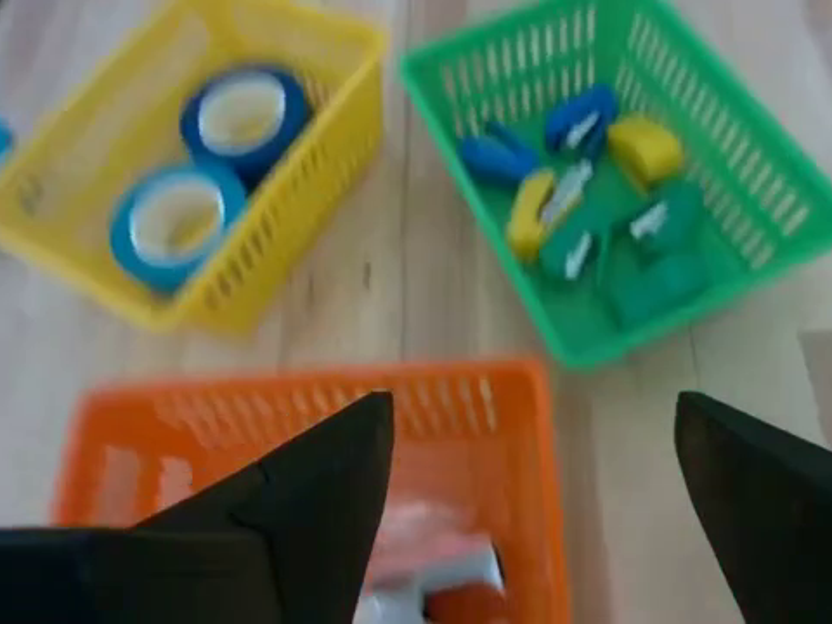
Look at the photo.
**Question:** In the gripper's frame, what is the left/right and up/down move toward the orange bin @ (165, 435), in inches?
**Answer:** Left by 5 inches, down by 2 inches

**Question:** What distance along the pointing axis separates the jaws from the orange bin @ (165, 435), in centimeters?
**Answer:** Approximately 8 centimeters

